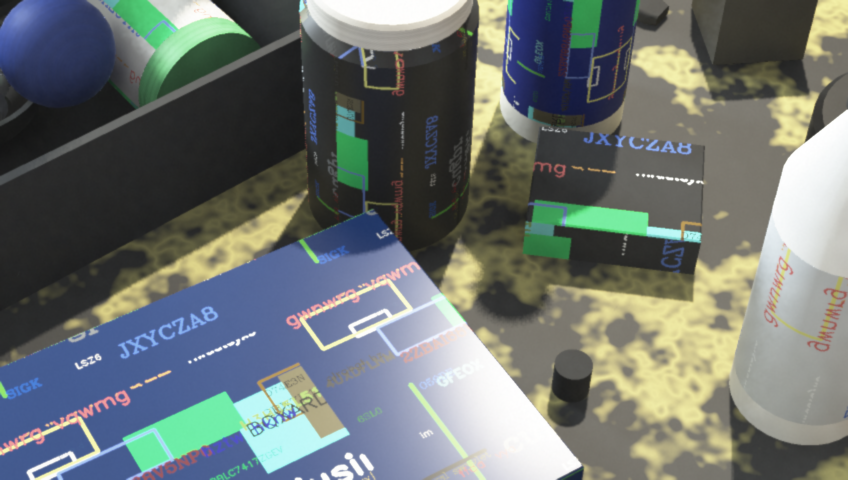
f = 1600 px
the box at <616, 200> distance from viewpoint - 77.5 cm
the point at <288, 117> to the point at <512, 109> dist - 11.8 cm
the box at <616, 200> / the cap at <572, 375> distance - 10.6 cm
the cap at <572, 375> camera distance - 71.1 cm
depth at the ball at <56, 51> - 75.8 cm
